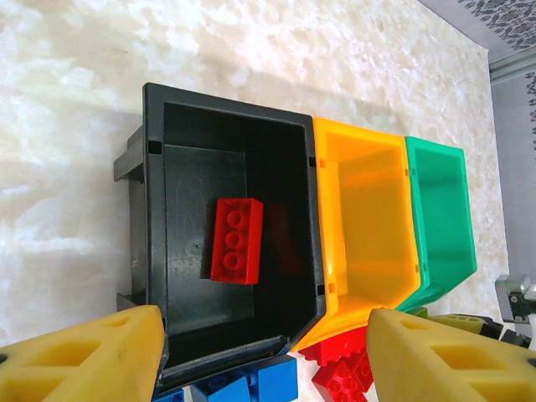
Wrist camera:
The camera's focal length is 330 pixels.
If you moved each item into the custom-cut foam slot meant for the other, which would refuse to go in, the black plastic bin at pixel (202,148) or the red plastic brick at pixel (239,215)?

the black plastic bin

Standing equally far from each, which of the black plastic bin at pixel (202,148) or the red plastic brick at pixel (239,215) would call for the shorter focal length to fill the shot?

the black plastic bin

